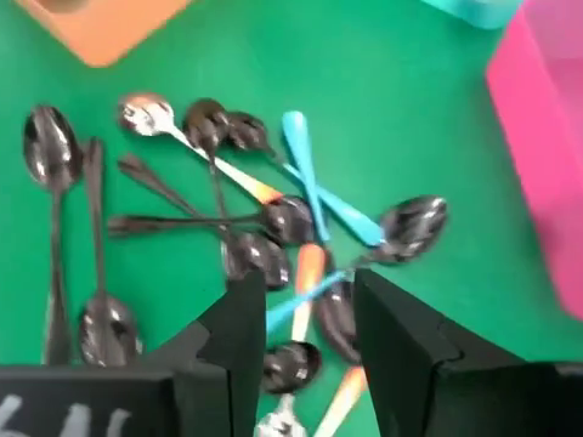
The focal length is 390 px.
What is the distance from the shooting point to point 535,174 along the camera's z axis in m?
0.329

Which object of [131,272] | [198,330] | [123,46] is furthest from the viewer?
[123,46]

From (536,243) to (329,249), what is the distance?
0.171m

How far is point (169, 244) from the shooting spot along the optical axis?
302 mm

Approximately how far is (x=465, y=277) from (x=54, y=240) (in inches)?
12.73

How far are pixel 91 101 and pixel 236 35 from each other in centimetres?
14.5

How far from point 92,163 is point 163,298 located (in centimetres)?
12.6

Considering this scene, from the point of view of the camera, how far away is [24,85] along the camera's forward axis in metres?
0.334

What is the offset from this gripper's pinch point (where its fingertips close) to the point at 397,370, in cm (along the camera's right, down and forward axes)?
(1.7, 1.1, -3.1)

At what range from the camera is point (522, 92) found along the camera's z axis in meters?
0.331

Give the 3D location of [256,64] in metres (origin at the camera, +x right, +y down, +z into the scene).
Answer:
(-0.032, -0.141, 0.359)

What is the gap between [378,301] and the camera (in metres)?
0.086

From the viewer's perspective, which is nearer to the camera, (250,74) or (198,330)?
(198,330)

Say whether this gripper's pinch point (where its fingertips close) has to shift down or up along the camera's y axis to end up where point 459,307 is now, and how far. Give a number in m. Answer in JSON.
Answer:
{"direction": "down", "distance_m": 0.050}

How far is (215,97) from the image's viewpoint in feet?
1.132

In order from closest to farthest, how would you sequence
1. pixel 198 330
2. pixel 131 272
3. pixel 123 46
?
1. pixel 198 330
2. pixel 131 272
3. pixel 123 46

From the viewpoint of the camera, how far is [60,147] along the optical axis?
11.59 inches

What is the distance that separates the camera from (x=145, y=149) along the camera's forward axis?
0.324 m

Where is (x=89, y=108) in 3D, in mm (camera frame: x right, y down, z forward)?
(-177, -96, 332)

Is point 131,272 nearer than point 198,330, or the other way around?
point 198,330

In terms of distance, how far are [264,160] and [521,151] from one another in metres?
0.217

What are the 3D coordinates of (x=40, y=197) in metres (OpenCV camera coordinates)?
(-0.203, -0.017, 0.304)

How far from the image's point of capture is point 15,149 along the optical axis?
315 millimetres

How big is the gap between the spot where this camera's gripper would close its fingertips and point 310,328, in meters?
0.193

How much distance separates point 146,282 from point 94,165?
10.7 centimetres

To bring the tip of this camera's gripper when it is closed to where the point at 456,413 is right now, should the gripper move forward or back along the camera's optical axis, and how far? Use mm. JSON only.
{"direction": "back", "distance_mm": 50}
